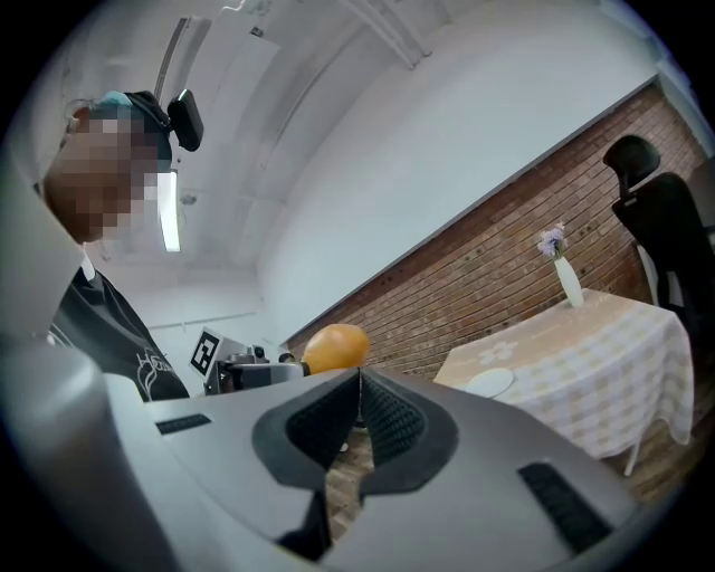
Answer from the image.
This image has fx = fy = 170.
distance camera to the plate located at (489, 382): 402 millimeters
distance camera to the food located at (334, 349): 172 millimeters
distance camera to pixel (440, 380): 617 millimeters
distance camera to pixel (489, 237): 850 millimeters
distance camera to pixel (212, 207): 1742 millimeters
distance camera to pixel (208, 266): 2577 millimeters
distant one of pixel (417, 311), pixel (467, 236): Pixel (417, 311)
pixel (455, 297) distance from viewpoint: 1022 millimeters
